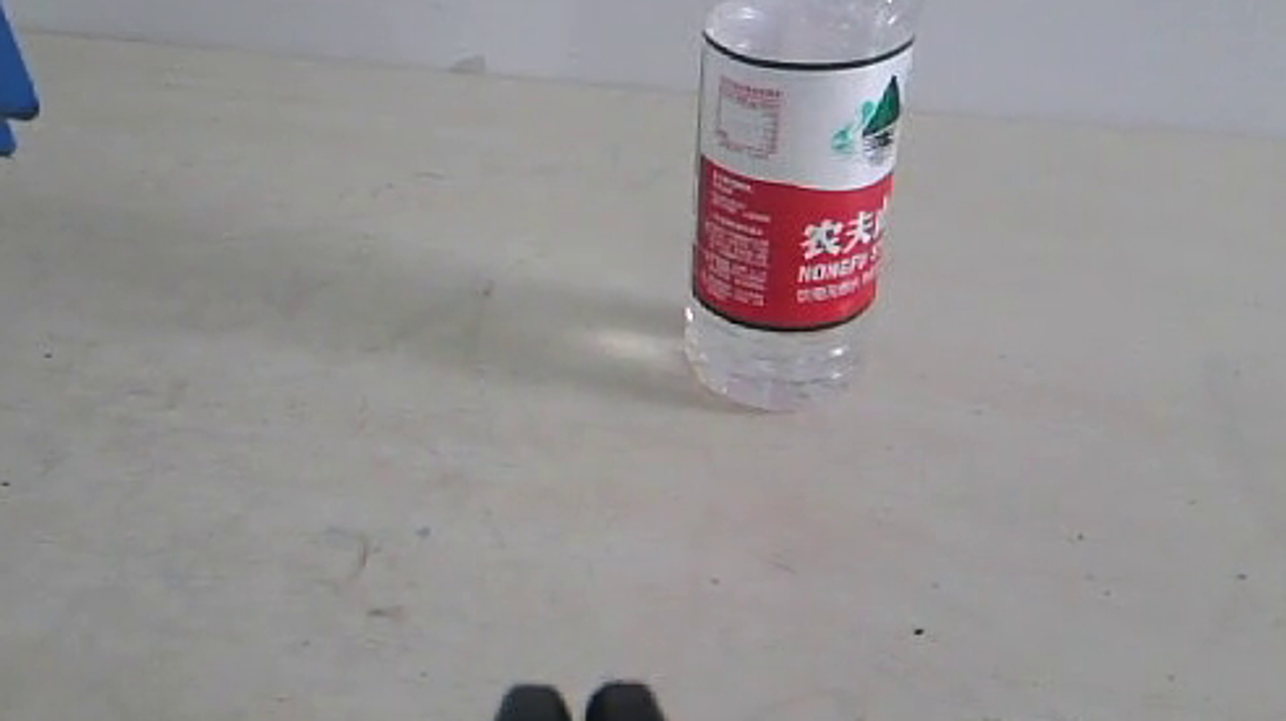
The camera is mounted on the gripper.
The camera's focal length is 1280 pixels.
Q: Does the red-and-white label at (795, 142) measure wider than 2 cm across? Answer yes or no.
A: yes
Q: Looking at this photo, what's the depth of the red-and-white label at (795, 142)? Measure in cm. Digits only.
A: 37.8
